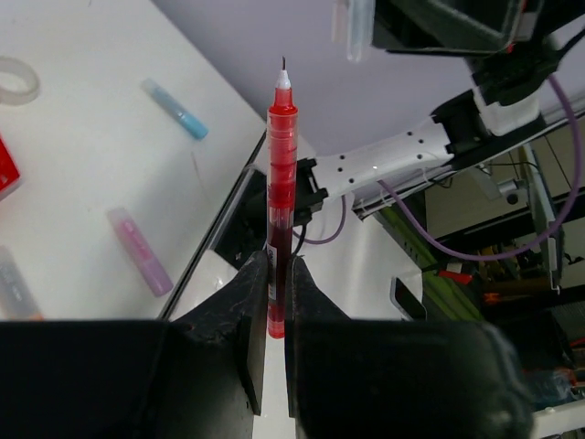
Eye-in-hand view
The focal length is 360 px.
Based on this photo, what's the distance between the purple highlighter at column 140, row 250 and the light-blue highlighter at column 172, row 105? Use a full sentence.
The estimated distance from the light-blue highlighter at column 172, row 105 to the purple highlighter at column 140, row 250 is 250 mm.
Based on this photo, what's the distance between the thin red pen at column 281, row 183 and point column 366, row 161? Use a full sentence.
The estimated distance from point column 366, row 161 to the thin red pen at column 281, row 183 is 391 mm.
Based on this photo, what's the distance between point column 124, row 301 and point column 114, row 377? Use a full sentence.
The estimated distance from point column 114, row 377 to point column 124, row 301 is 419 mm.
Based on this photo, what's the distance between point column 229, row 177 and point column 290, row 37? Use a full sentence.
The estimated distance from point column 290, row 37 to point column 229, row 177 is 294 mm.
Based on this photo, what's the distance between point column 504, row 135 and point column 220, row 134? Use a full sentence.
The estimated distance from point column 220, row 134 to point column 504, row 135 is 436 mm.
